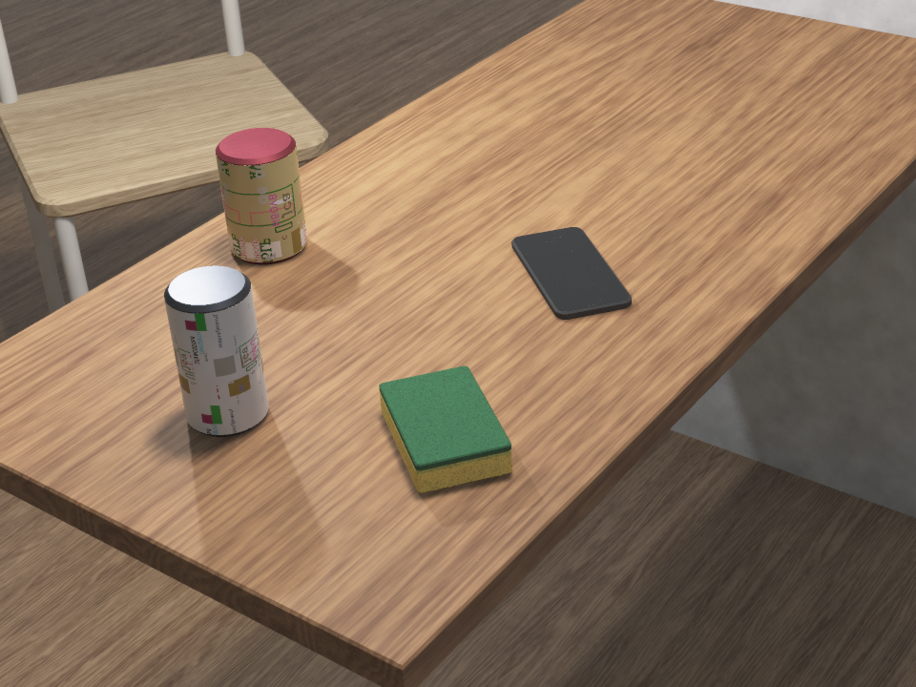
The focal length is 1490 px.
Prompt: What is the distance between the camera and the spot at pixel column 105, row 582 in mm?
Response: 2089

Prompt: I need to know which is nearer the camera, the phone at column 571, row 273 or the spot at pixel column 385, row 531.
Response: spot at pixel column 385, row 531

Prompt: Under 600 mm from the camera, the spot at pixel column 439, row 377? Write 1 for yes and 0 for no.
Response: 0

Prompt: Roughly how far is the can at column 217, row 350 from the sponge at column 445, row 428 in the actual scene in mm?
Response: 182

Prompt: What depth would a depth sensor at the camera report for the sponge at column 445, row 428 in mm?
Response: 1118

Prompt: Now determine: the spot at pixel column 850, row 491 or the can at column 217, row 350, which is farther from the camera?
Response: spot at pixel column 850, row 491

